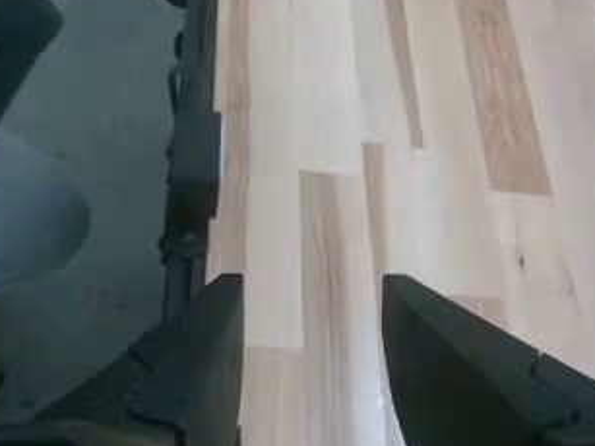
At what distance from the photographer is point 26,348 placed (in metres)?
1.115

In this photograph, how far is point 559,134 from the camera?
1.511ft

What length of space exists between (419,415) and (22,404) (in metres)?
1.140

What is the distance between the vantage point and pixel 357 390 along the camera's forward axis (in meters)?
0.343

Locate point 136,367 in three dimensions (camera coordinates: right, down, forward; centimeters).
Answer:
(-1.8, 1.6, 7.0)

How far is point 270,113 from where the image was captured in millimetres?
405

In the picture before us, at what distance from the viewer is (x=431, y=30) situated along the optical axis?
475 millimetres

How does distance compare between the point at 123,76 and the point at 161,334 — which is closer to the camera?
the point at 161,334

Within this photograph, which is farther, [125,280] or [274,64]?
[125,280]

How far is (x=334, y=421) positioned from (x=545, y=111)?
27.9 cm

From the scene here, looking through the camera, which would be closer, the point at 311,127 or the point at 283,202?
the point at 283,202

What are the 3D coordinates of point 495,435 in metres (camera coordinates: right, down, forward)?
(0.021, 0.022, 0.070)

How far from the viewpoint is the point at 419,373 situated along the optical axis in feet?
0.296

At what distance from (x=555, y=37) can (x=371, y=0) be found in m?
0.153

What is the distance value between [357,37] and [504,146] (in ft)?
0.422

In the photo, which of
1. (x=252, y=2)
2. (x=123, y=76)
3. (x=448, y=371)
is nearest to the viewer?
(x=448, y=371)

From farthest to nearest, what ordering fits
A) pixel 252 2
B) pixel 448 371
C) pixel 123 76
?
pixel 123 76 → pixel 252 2 → pixel 448 371

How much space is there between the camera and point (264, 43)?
0.429 m

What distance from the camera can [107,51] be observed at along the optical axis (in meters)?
1.415

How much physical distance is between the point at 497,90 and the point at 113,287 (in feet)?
2.993

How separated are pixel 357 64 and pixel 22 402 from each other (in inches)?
36.42

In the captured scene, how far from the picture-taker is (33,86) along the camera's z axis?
133.8 cm

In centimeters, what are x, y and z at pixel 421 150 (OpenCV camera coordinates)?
(8.2, -4.9, 42.3)
